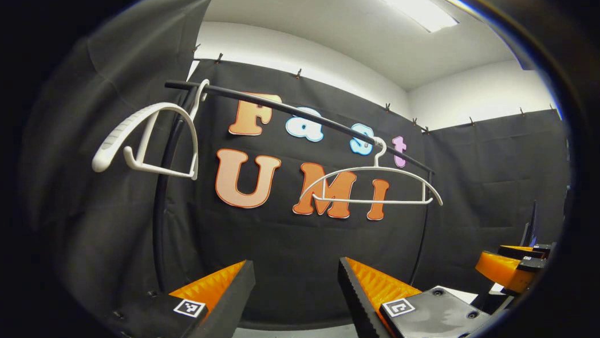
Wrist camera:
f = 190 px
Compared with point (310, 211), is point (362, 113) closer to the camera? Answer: no
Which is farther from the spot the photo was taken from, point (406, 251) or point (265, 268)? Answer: Of point (406, 251) and point (265, 268), the one with the larger depth is point (406, 251).
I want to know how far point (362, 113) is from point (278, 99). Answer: The distance separating point (362, 113) and point (278, 99) is roughly 23.9 inches.
